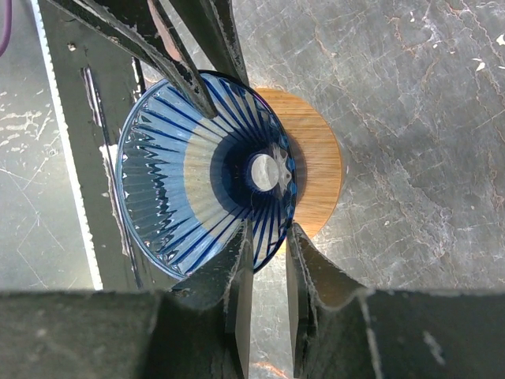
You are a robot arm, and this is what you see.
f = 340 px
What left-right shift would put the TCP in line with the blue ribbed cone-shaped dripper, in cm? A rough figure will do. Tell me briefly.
4 centimetres to the left or so.
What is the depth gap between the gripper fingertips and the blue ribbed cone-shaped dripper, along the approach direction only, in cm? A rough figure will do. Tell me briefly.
Still 5 centimetres.
